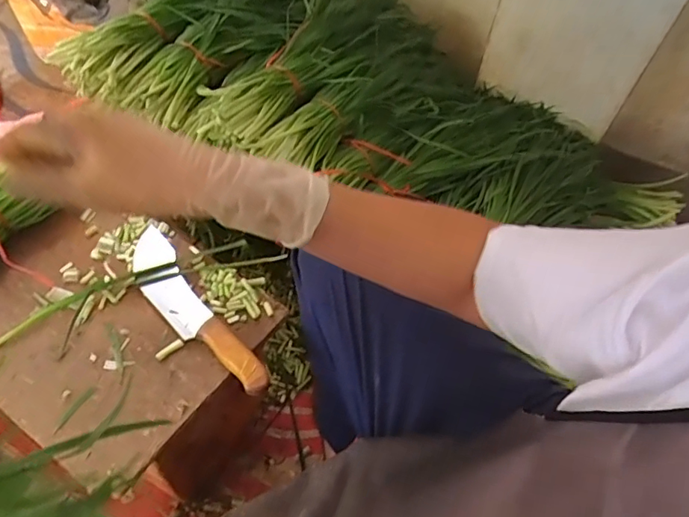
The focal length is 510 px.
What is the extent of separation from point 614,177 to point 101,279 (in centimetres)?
98.9

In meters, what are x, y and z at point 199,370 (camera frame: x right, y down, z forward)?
(-0.179, 0.139, 0.638)

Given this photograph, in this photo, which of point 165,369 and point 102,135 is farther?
point 165,369

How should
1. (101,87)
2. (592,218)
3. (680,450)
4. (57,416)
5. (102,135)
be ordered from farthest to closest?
(592,218), (101,87), (57,416), (102,135), (680,450)

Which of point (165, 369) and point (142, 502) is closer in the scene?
point (165, 369)

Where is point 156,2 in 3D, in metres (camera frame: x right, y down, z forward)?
(-0.314, -0.428, 0.860)

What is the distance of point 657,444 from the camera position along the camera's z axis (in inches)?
8.82

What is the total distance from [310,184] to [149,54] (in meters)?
0.64

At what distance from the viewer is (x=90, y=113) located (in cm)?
29.0

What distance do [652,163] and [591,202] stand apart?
12.69 inches

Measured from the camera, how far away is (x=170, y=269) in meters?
0.69

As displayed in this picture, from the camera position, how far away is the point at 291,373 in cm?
99.0

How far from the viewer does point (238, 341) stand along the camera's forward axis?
2.094ft

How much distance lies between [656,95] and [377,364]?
825 mm

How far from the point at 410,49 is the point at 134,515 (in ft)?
3.03

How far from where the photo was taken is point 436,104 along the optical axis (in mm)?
966

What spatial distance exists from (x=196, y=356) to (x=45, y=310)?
8.02 inches

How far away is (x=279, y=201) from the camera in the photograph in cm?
33.1

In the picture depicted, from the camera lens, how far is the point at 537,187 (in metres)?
0.86

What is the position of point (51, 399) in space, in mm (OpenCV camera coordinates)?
(-336, 161, 590)

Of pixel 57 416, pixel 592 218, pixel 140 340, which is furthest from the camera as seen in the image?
pixel 592 218

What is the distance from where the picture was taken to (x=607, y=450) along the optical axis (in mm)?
244

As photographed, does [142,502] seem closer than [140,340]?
No
